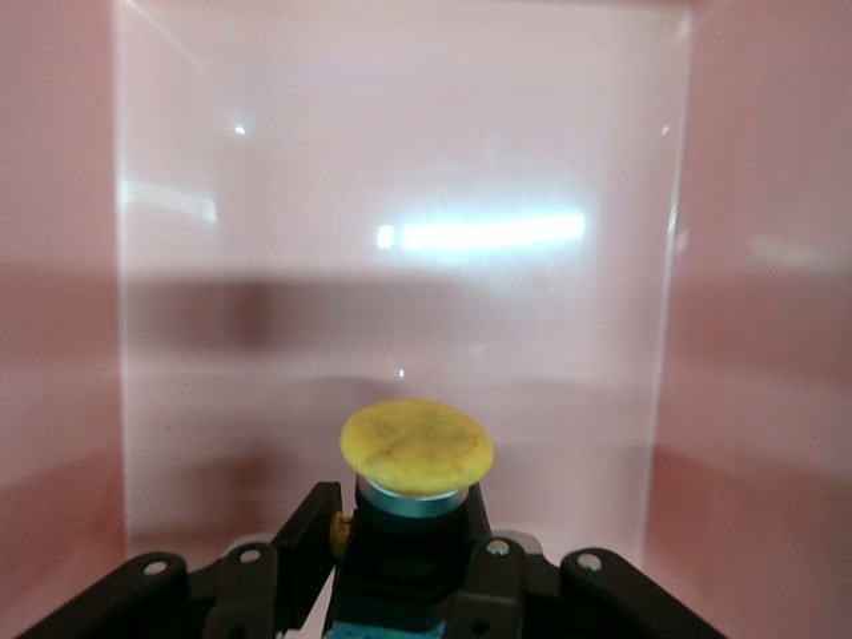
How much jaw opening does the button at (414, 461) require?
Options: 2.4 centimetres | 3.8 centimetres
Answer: 3.8 centimetres
